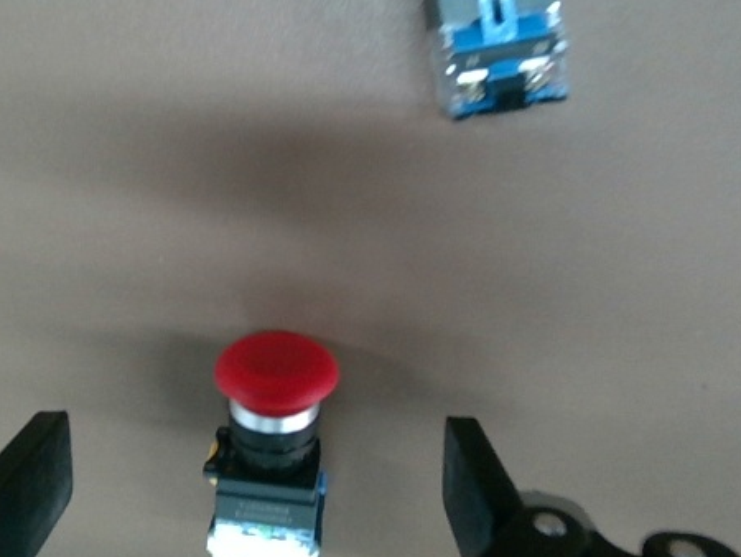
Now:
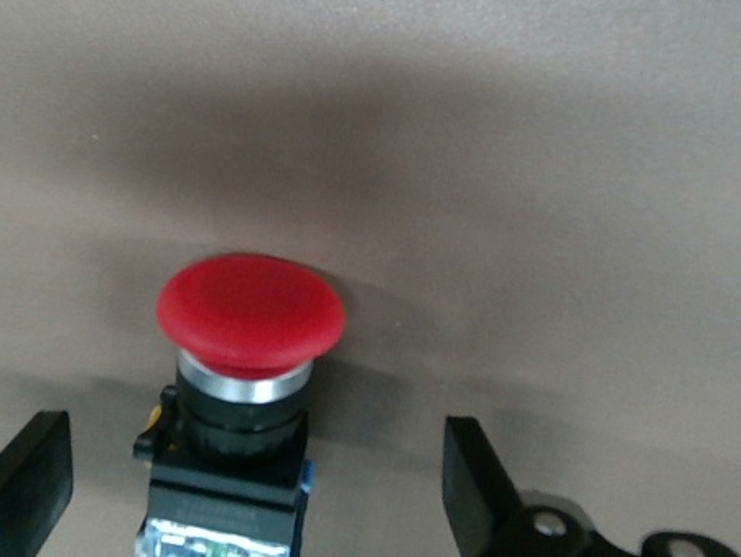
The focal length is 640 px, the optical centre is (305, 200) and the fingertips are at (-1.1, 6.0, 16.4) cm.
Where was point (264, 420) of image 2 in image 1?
[290, 444]
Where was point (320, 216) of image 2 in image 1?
[318, 302]
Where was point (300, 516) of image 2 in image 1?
[320, 510]
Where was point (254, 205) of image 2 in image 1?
[272, 297]
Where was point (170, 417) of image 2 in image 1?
[225, 448]
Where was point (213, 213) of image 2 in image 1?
[243, 304]
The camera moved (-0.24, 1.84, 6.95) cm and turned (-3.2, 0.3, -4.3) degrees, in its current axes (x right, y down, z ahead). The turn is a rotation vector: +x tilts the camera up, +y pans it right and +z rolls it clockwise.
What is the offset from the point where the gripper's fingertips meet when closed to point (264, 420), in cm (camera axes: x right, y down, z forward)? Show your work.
In image 1: (290, 444)
Lens distortion: small
Corrected for the turn = (290, 444) rotated by (3.2, -0.3, 4.3) degrees = (270, 402)
Shift in y = 402 − 420 = -18 px
Pixels from centre = 402 − 200 = 202 px
Depth = (focal length × move down − pixels from centre × move ahead) ÷ shift = (640 × 1.84 − 202 × 6.95) ÷ (-18) = (1177.6 − 1403.9) ÷ (-18) = -226.3 ÷ (-18) = 12.6 cm
Right of the camera = (x − centre x) × depth ÷ focal length = (264 − 305) × 12.6 ÷ 640 = -0.8 cm
Down from the camera = (y − centre y) × depth ÷ focal length = (420 − 200) × 12.6 ÷ 640 = 4.3 cm
From the fingertips = (right, down, depth) − fingertips = (-0.8, 4.3, 12.6) − (-1.1, 6.0, 16.4) = (0.3, -1.7, -3.8) cm
Between the fingers? no
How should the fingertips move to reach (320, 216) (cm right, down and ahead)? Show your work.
In image 1: (318, 302)
Lens distortion: small
Corrected for the turn = (318, 302) rotated by (3.2, -0.3, 4.3) degrees = (308, 266)
Shift in y = 266 − 216 = 50 px
Pixels from centre = 266 − 200 = 66 px
Depth = (focal length × move down − pixels from centre × move ahead) ÷ shift = (640 × 1.84 − 66 × 6.95) ÷ 50 = (1177.6 − 458.7) ÷ 50 = 718.9 ÷ 50 = 14.4 cm
Right of the camera = (x − centre x) × depth ÷ focal length = (320 − 305) × 14.4 ÷ 640 = 0.3 cm
Down from the camera = (y − centre y) × depth ÷ focal length = (216 − 200) × 14.4 ÷ 640 = 0.4 cm
From the fingertips = (right, down, depth) − fingertips = (0.3, 0.4, 14.4) − (-1.1, 6.0, 16.4) = (1.4, -5.6, -2.0) cm
Between the fingers? no
